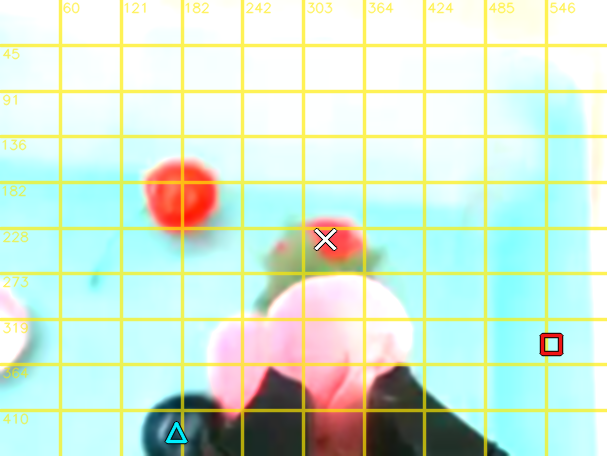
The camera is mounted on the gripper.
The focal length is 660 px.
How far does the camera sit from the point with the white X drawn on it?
19.9 centimetres
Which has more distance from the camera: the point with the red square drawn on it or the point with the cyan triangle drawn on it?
the point with the red square drawn on it
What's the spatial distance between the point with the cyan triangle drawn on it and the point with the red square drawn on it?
12.3 centimetres
